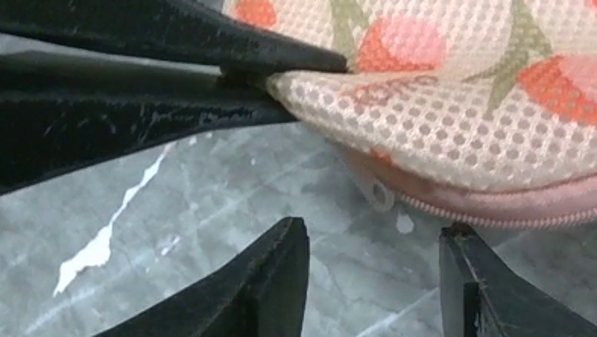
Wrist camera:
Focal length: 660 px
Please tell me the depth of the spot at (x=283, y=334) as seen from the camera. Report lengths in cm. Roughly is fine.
12cm
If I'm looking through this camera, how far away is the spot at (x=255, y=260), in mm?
117mm
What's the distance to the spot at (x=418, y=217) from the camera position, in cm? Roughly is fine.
24cm
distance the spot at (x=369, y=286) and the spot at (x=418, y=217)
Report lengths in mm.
30mm
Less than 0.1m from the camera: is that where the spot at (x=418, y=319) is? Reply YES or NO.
NO
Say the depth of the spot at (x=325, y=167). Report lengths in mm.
265mm
